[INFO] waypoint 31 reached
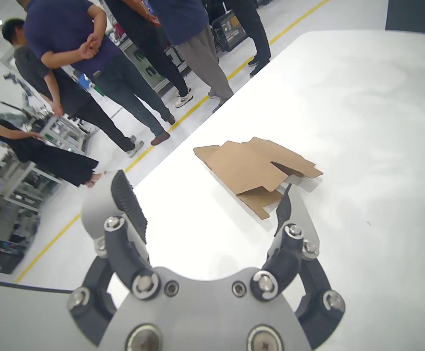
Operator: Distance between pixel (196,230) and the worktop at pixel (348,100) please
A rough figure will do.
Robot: 41 centimeters.
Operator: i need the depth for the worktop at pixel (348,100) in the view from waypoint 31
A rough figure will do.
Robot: 31 centimeters.
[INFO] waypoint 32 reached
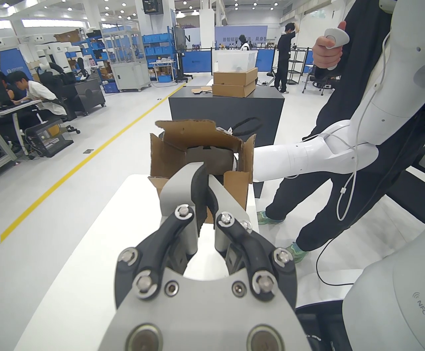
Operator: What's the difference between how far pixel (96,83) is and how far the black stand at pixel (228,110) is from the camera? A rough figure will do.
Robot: 260 centimeters.
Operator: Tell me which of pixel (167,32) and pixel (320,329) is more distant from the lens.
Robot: Pixel (167,32).
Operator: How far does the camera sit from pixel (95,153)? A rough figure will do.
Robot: 221 centimeters.
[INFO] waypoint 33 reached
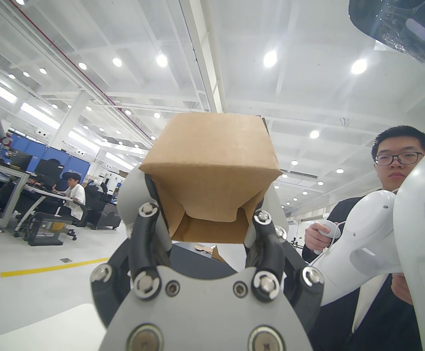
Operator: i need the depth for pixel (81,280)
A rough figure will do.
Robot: 168 centimeters.
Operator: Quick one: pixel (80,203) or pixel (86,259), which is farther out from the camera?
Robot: Pixel (80,203).
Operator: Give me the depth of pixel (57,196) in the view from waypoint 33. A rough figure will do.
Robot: 233 centimeters.
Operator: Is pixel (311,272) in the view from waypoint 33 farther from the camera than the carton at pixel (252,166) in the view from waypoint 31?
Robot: No.
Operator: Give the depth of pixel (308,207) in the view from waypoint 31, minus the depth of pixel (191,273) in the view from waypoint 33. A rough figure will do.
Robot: -77 centimeters.
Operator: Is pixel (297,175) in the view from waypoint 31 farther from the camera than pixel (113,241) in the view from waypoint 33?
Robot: No.
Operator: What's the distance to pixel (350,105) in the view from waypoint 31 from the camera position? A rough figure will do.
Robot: 30 centimeters.
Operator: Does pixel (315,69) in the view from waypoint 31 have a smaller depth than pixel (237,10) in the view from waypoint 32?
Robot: Yes.
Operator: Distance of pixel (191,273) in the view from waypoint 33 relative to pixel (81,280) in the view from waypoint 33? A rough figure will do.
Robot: 157 centimeters.
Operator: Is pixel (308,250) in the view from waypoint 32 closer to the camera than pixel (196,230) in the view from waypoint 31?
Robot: No.
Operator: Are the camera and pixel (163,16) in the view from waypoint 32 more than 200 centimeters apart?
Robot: Yes.
